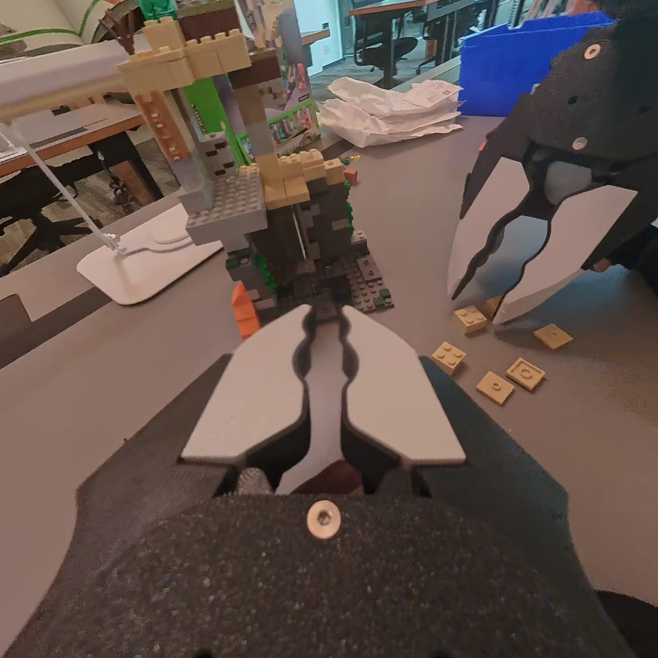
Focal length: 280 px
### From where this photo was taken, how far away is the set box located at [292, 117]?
47.9 cm.

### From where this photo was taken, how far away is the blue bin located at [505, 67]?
42.6 cm.

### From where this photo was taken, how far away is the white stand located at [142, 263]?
32.8 cm.

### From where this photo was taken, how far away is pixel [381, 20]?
254.0 cm.

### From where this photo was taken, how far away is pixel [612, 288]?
21.0 cm.

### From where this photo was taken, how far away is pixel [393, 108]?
44.7 cm.

